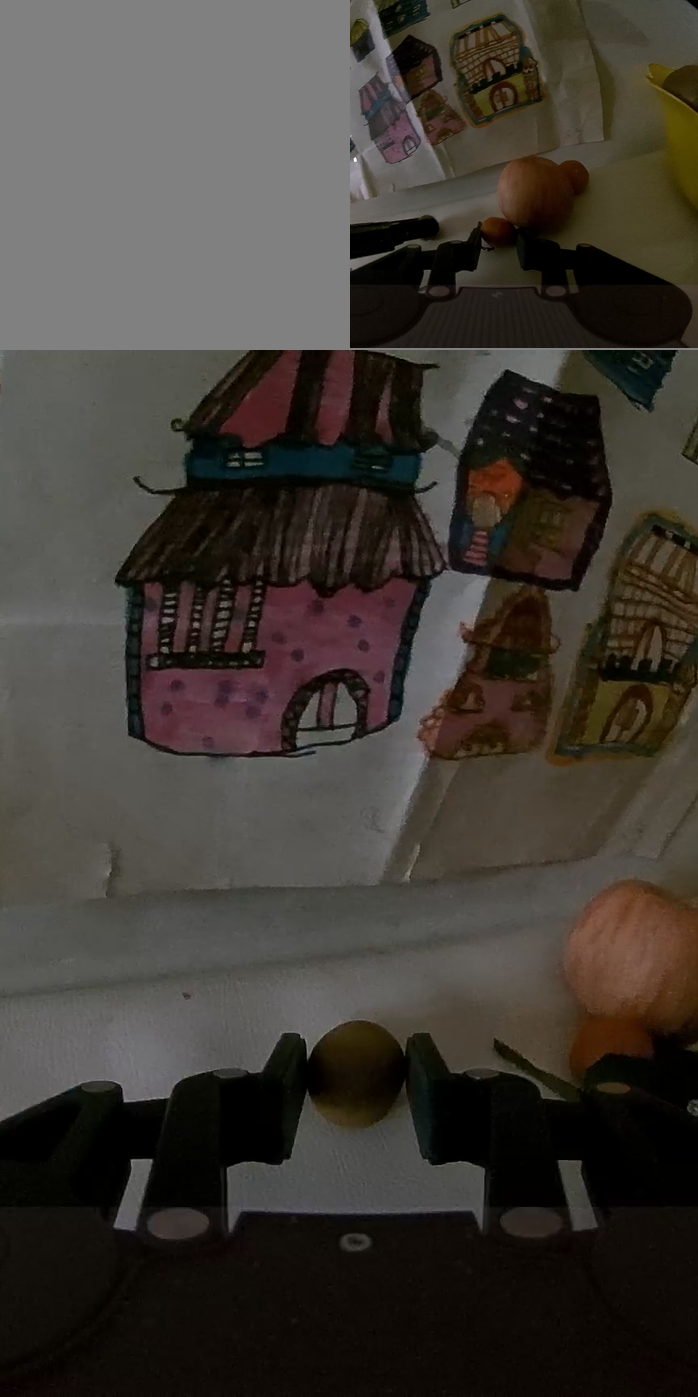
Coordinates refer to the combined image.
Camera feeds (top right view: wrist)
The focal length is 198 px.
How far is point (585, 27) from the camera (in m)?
0.13
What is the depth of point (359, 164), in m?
0.25
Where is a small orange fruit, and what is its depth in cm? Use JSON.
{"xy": [498, 232], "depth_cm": 13.3}
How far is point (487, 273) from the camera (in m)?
0.15
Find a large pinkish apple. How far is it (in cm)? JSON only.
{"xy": [535, 194], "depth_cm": 13.3}
